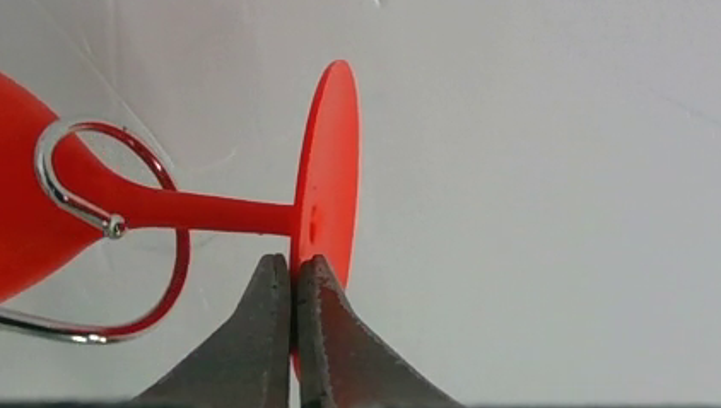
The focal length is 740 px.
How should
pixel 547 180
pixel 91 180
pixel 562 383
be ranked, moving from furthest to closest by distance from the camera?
pixel 562 383, pixel 547 180, pixel 91 180

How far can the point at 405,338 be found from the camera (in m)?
0.333

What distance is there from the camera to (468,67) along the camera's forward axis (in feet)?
0.873

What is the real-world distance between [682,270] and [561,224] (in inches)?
1.78

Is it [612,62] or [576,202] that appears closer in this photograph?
[612,62]

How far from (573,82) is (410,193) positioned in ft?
0.250

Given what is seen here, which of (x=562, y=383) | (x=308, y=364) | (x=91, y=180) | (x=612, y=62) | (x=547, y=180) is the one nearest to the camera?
(x=308, y=364)

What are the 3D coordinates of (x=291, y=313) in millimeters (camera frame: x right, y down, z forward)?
(-11, 17, 113)

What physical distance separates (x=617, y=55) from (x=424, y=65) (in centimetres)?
6.5

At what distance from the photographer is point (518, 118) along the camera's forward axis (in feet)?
0.885

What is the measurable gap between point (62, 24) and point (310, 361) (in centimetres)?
26.9

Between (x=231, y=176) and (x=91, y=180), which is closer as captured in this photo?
(x=91, y=180)

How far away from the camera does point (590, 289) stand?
0.293 meters

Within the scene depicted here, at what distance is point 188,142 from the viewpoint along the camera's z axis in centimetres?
31.9

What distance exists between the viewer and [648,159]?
26.3cm

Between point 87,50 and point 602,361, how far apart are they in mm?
252

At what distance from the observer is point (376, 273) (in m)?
0.321

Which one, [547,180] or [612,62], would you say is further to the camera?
[547,180]

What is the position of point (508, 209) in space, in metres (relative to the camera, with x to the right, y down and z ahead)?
(0.056, 0.002, 0.288)

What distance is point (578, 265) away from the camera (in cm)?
28.9

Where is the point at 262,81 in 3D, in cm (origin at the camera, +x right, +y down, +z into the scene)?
(-4.0, -5.0, 29.4)

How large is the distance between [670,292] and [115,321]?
271 mm

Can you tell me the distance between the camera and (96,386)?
16.72 inches
